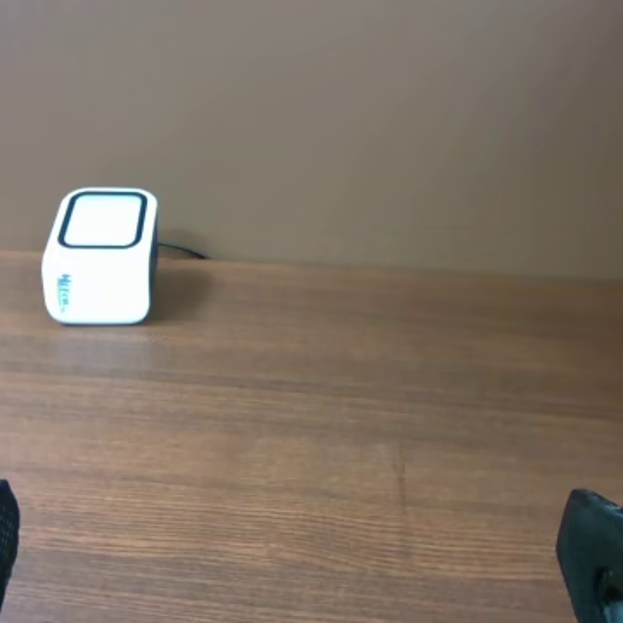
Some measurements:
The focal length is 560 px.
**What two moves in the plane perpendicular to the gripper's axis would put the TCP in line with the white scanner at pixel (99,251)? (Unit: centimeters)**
16.5 cm left, 8.3 cm down

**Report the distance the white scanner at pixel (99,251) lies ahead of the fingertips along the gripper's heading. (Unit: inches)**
15.1 in

